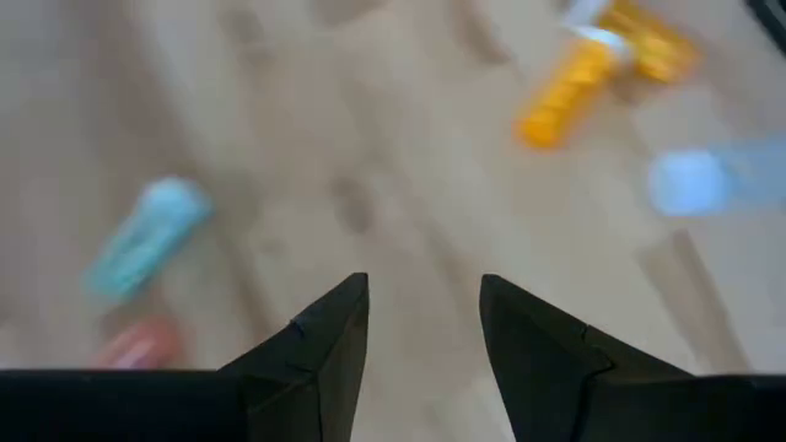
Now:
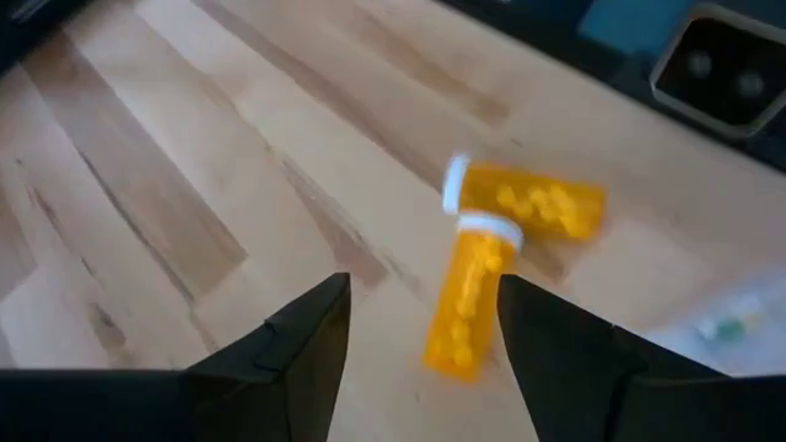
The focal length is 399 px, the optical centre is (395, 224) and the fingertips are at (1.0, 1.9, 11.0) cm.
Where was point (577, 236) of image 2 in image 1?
[660, 78]
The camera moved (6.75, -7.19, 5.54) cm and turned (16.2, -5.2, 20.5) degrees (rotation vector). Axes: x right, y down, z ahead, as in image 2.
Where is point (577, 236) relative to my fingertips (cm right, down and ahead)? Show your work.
Same point in image 1: (660, 78)
Lens distortion: small
Without the rotation = (660, 78) rotated by (-16.2, 5.2, -20.5) degrees = (639, 105)
Disparity in y = 105 - 236 = -131 px
Pixels from centre = 105 - 224 = -119 px
Depth = (focal length × move down - pixels from centre × move ahead) / disparity = (399 × (-7.19) - (-119) × 5.54) / (-131) = (-2868.81 - (-659.26)) / (-131) = -2209.55 / (-131) = 16.9 cm
Right of the camera = (x - centre x) × depth / focal length = (577 - 395) × 16.9 / 399 = 7.7 cm
Down from the camera = (y - centre y) × depth / focal length = (236 - 224) × 16.9 / 399 = 0.5 cm
Offset = (right, down, depth) - fingertips = (7.7, 0.5, 16.9) - (1.0, 1.9, 11.0) = (6.7, -1.4, 5.9) cm
Between the fingers? no
